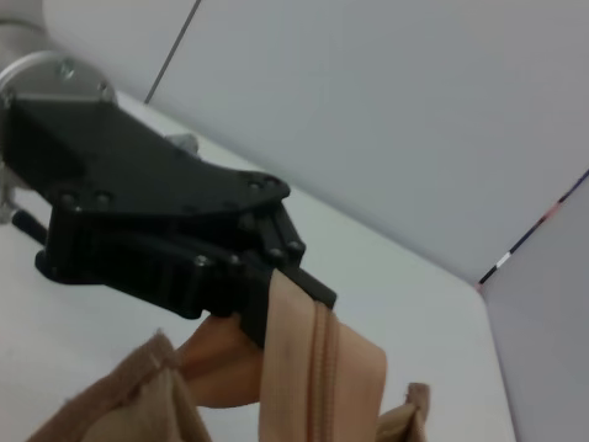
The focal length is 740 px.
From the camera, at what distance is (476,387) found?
667mm

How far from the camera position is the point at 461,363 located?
0.682 metres

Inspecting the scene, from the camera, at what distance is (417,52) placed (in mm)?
684

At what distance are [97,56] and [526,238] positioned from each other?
0.468 m

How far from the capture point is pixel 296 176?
0.764 metres

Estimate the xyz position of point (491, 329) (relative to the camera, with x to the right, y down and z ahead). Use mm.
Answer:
(196, 109, 757)

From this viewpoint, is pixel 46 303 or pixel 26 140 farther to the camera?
pixel 46 303

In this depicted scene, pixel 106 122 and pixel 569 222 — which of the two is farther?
pixel 569 222

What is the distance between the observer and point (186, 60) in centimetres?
71.0

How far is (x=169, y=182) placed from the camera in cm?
21.8

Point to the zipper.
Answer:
[320, 367]

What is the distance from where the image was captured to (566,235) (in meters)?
0.719

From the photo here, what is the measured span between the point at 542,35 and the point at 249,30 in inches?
10.27

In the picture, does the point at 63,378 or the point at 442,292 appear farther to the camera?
the point at 442,292

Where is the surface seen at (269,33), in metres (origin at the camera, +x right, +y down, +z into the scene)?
(-0.023, -0.173, 0.688)

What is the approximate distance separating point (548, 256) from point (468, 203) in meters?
0.092

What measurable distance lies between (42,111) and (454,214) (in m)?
0.588

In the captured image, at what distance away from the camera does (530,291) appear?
0.731 metres
